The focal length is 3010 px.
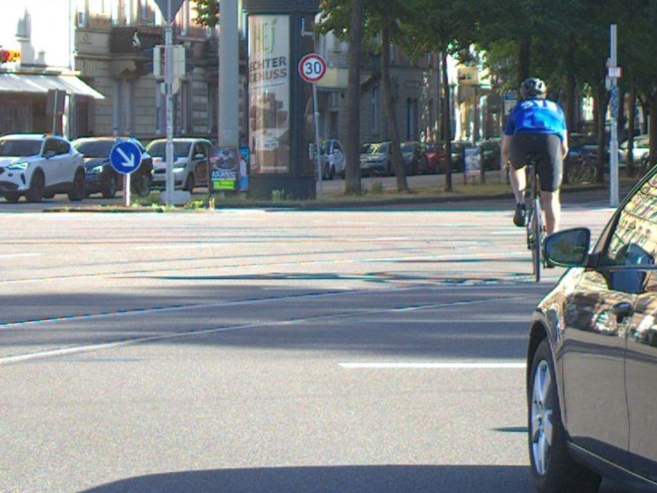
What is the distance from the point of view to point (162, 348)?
59.1 ft

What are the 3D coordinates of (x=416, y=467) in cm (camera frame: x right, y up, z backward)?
(36, -91, -1254)

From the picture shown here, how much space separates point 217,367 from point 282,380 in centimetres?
94

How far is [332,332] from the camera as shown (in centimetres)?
1904

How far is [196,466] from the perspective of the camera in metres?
12.3

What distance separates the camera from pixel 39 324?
1991 centimetres

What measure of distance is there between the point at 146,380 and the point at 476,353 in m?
2.84

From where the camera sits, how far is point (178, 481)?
467 inches

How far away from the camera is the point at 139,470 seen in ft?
39.9

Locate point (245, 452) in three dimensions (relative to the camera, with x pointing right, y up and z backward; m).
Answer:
(-0.36, -0.88, -12.93)

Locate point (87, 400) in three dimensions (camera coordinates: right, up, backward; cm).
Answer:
(-120, -76, -1492)

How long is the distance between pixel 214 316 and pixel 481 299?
9.06ft

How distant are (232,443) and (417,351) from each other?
4.88 meters

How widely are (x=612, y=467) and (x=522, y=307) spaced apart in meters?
10.8

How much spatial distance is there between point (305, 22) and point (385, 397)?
4997 cm

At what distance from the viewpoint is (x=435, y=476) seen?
12223mm

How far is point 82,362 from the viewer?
16.9 meters

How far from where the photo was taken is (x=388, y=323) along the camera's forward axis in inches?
796
